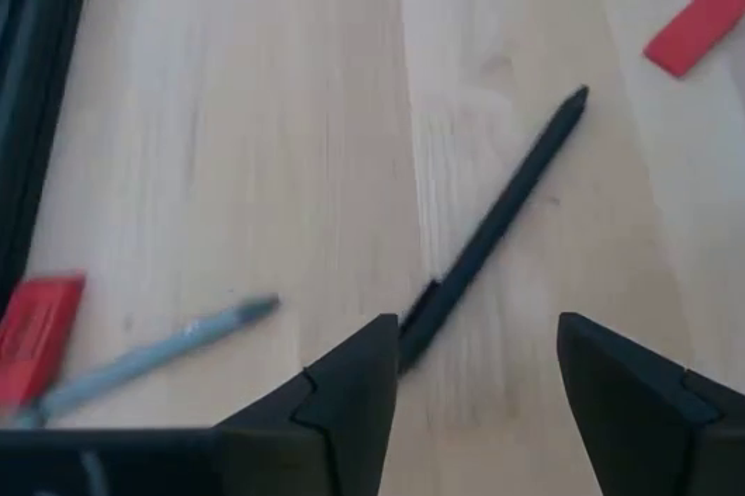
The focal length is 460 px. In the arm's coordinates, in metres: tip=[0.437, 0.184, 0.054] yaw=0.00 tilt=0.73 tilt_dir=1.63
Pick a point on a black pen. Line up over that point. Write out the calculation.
Black pen: at (428, 315)
Going straight down, the gripper lands at: (477, 367)
Gap right in the image ≈ -0.016 m
Gap up in the image ≈ 0.017 m
Image right, in the arm's axes = (cos(yaw), sin(yaw)) = (cos(0.00), sin(0.00)) = (1.000, 0.000)
Image up, in the arm's axes = (-sin(yaw), cos(yaw)) = (0.000, 1.000)
Move = gap right × image right + gap up × image up = -0.016 × (1.000, 0.000) + 0.017 × (0.000, 1.000) = (-0.016, 0.017) m
New position = tip + move = (0.437, 0.184) + (-0.016, 0.017) = (0.421, 0.201) m
Length of the move = √((-0.016)² + 0.017²) = 0.023 m
Lined up already (within 0.02 m)? 0.023 ≥ 0.02, so no
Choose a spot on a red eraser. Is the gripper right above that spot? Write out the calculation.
Red eraser: at (24, 353)
Going straight down, the gripper lands at: (477, 367)
Gap right in the image ≈ -0.154 m
Gap up in the image ≈ 0.004 m
Image right, in the arm's axes = (cos(yaw), sin(yaw)) = (cos(0.00), sin(0.00)) = (1.000, 0.000)
Image up, in the arm's axes = (-sin(yaw), cos(yaw)) = (0.000, 1.000)
Move = gap right × image right + gap up × image up = -0.154 × (1.000, 0.000) + 0.004 × (0.000, 1.000) = (-0.154, 0.004) m
New position = tip + move = (0.437, 0.184) + (-0.154, 0.004) = (0.283, 0.188) m
Length of the move = √((-0.154)² + 0.004²) = 0.154 m
Lined up (within 0.02 m)? 0.154 ≥ 0.02, so no
